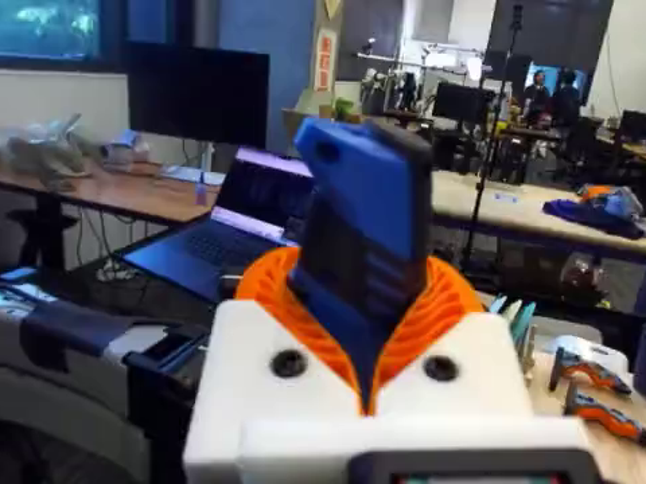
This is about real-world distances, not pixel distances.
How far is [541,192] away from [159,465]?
2719 mm

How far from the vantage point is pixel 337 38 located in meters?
3.502

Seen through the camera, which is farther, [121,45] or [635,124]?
[635,124]

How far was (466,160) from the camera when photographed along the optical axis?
425.3 centimetres

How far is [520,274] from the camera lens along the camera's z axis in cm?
258.9

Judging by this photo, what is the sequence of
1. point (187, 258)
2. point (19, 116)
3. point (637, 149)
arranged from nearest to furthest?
point (187, 258) < point (19, 116) < point (637, 149)

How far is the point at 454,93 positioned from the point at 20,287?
17.787 ft

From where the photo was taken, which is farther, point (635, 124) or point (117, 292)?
point (635, 124)

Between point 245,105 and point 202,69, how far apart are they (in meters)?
0.220

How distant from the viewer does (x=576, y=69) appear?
19.407ft

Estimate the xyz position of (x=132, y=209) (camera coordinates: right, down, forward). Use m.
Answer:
(-0.649, -0.114, 1.735)

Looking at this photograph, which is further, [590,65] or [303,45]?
[590,65]

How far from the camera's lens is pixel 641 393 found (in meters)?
0.757

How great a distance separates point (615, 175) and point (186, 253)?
5.729m

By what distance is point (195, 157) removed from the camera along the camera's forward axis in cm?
275.1

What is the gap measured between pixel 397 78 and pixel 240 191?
163.92 inches

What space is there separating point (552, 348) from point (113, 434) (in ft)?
2.756

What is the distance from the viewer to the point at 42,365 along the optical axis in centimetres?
45.0

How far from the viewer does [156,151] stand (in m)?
2.695

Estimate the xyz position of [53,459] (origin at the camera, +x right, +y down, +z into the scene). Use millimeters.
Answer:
(-891, 721, 1707)

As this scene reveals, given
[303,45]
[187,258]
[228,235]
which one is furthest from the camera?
[303,45]

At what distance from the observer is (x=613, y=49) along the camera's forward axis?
5.833 metres

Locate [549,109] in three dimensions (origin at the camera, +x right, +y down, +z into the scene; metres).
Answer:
(2.697, -1.581, 5.666)
